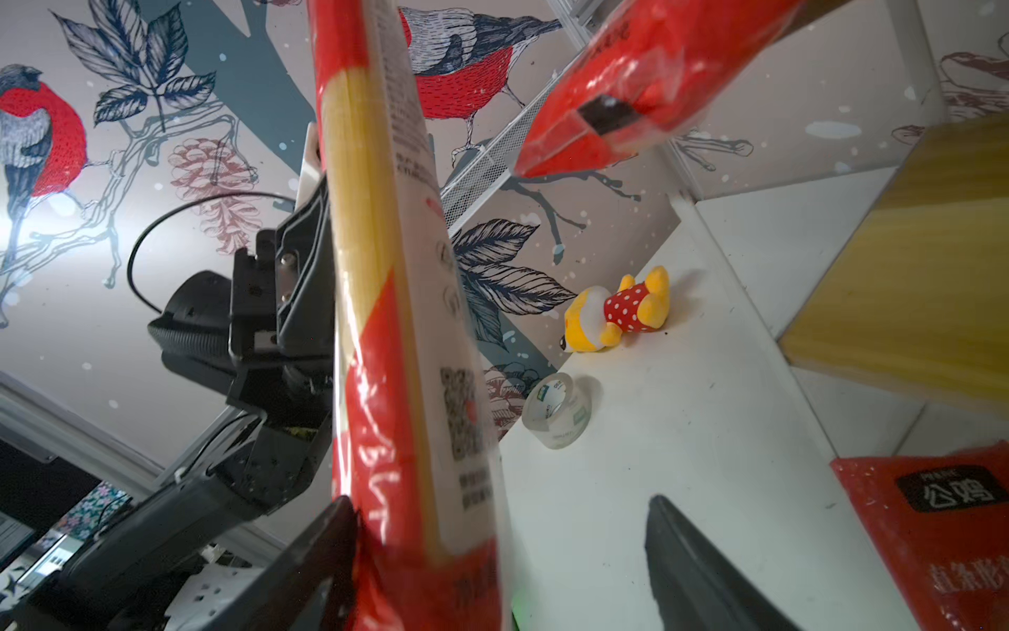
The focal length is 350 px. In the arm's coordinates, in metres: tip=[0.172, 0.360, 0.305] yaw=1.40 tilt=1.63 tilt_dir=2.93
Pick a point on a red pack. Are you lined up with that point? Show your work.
Red pack: pixel (919, 524)
Where the gripper would land if lowered straight down: (498, 512)
Gap right in the picture ≈ 0.123 m
Gap up in the picture ≈ 0.073 m, ignoring height (the point only appears below the landing spot because of the viewpoint)
Picture right, in the arm's axes = (cos(yaw), sin(yaw)) = (cos(1.40), sin(1.40)) = (0.170, 0.985)
Picture up, in the arm's axes = (-sin(yaw), cos(yaw)) = (-0.985, 0.170)
Move = gap right × picture right + gap up × picture up = 0.123 × (0.170, 0.985) + 0.073 × (-0.985, 0.170) = (-0.051, 0.134) m
Goal = tip + move = (0.172, 0.360) + (-0.051, 0.134) = (0.121, 0.494) m
Distance to move = √((-0.051)² + 0.134²) = 0.143 m
Lined up (within 0.02 m)? 0.143 ≥ 0.02, so no
